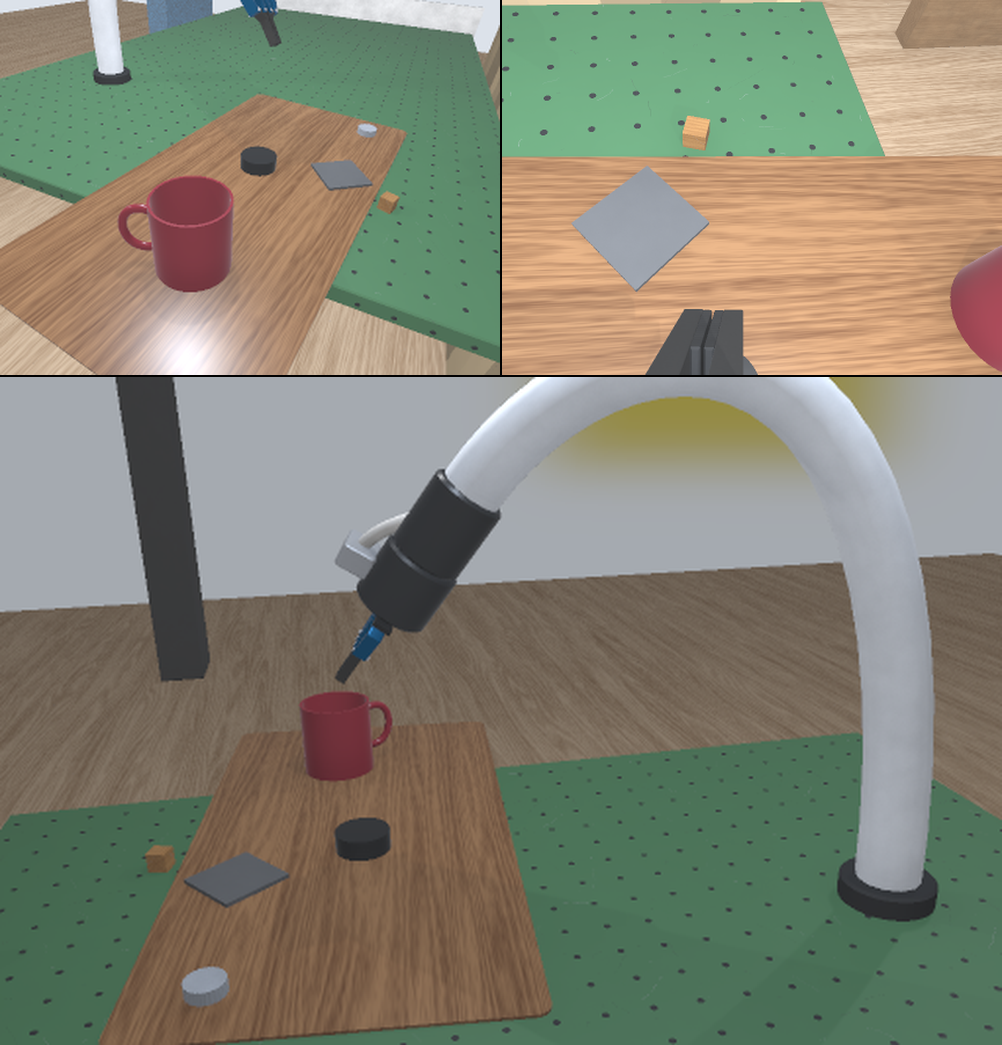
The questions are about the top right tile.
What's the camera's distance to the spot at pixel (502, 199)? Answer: Roughly 32.9 centimeters
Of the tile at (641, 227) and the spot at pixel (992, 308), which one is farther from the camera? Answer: The tile at (641, 227)
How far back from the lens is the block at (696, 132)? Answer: Roughly 36.0 centimeters
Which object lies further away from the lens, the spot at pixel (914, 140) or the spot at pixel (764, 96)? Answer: The spot at pixel (914, 140)
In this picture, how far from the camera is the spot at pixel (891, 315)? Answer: Roughly 31.9 centimeters
